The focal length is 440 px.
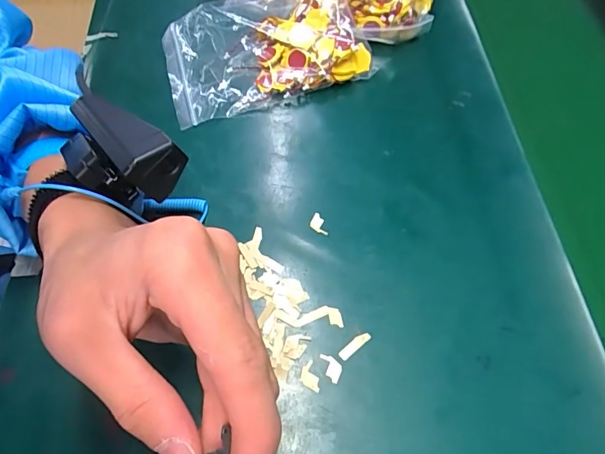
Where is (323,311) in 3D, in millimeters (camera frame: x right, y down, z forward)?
(12, 52, 268)

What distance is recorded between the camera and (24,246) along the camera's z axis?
246mm

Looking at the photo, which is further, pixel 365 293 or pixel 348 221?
pixel 348 221

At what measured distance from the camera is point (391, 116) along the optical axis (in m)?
0.36

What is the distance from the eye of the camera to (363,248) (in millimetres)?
293

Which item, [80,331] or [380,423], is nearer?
[80,331]

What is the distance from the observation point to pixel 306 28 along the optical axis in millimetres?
368

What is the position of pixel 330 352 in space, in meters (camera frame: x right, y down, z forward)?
(0.016, 0.074, 0.255)

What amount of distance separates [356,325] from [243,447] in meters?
0.14

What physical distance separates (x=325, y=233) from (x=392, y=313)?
0.07 metres

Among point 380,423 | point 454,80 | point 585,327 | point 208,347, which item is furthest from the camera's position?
point 454,80

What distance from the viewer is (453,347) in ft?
0.85

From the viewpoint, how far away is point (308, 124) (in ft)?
1.16

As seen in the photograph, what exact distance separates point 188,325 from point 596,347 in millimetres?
238

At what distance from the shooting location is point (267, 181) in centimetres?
31.9

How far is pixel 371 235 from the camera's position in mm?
299

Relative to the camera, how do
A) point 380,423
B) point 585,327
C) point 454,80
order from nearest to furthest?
1. point 380,423
2. point 585,327
3. point 454,80

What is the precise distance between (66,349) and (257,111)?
10.24 inches

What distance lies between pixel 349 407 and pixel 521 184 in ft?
0.66

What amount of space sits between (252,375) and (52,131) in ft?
0.67

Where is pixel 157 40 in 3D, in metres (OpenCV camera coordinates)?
(-0.135, -0.173, 0.400)

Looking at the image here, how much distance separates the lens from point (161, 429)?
144mm
